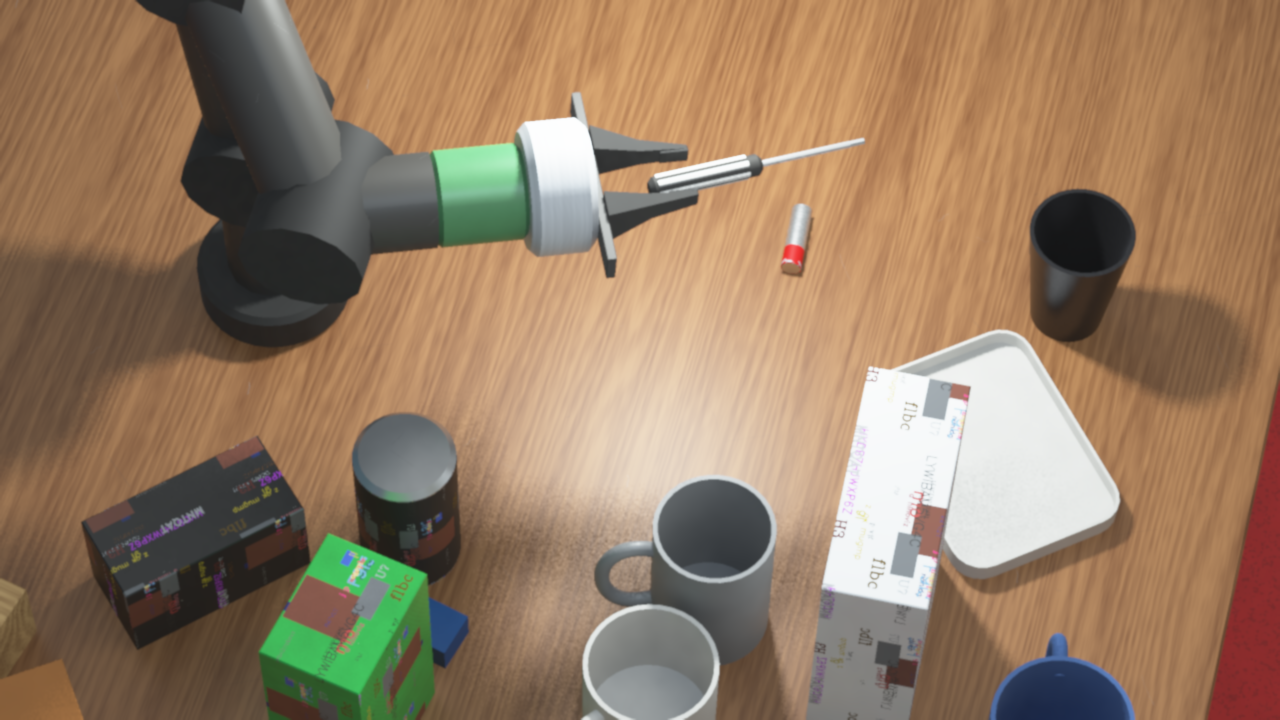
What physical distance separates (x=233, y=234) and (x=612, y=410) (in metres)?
0.280

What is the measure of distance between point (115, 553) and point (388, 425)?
19.1 centimetres

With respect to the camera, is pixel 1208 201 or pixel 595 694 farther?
pixel 1208 201

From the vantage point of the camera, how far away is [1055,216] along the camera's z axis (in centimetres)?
246.3

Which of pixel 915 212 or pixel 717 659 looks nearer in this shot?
pixel 717 659

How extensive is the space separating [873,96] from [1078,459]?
32.7 centimetres

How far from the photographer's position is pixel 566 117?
8.514 ft

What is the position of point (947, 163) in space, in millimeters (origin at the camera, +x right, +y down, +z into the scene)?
(217, -138, 2579)

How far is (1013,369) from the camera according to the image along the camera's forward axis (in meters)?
2.485

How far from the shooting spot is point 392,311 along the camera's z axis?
8.220ft

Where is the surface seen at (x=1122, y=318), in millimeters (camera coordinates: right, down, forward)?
(331, -28, 2512)

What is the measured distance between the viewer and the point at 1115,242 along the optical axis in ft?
8.084

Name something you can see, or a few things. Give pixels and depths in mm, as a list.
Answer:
- box [886,548]: 2159 mm

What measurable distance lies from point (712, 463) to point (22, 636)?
0.468 m

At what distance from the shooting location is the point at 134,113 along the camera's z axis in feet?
8.499

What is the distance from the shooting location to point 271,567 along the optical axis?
7.791 ft

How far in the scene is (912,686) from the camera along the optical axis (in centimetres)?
222.1

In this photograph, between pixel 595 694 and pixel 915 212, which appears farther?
pixel 915 212
